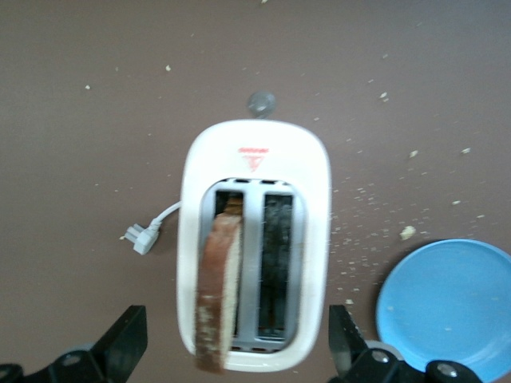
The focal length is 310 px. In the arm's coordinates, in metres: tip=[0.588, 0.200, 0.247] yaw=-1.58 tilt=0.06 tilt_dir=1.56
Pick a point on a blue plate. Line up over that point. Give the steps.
Blue plate: pixel (444, 306)
Where the gripper would land: (253, 256)
Offset right in the image ≈ 0.244 m
Offset up in the image ≈ -0.115 m
Image right, in the arm's axes = (cos(yaw), sin(yaw)) = (cos(-1.58), sin(-1.58)) = (-0.009, -1.000)
Image up, in the arm's axes = (-sin(yaw), cos(yaw)) = (1.000, -0.009)
Move = offset right × image right + offset up × image up = 0.244 × (-0.009, -1.000) + (-0.115) × (1.000, -0.009) = (-0.117, -0.243) m
Goal = tip + move = (0.588, 0.200) + (-0.117, -0.243) = (0.471, -0.043) m
Length of the move = √((-0.117)² + (-0.243)²) = 0.270 m
Lined up already (within 0.02 m)? 0.270 ≥ 0.02, so no
